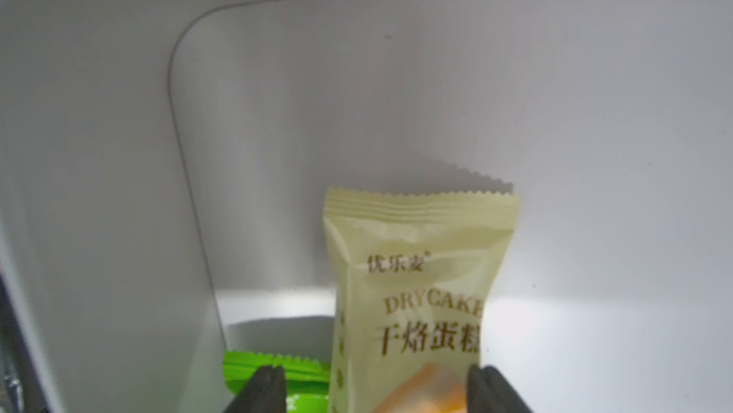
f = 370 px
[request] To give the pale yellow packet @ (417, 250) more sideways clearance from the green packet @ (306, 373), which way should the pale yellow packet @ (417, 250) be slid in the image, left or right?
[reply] right
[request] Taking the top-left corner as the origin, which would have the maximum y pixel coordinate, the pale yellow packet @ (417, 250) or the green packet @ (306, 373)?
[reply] the green packet
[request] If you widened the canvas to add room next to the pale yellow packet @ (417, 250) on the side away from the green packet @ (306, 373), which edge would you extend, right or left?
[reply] right
